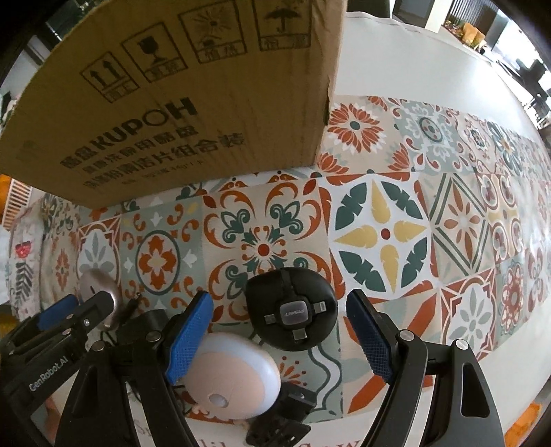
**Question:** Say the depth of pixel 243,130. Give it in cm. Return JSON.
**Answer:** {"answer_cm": 9.8}

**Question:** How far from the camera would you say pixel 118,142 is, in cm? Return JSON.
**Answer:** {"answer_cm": 8.1}

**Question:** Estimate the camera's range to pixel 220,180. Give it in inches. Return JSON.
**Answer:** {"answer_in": 6.3}

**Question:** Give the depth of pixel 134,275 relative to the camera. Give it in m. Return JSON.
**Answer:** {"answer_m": 0.153}

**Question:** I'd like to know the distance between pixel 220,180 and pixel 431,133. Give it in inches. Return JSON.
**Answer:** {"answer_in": 8.3}

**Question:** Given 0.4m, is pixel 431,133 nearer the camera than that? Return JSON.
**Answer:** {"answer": true}

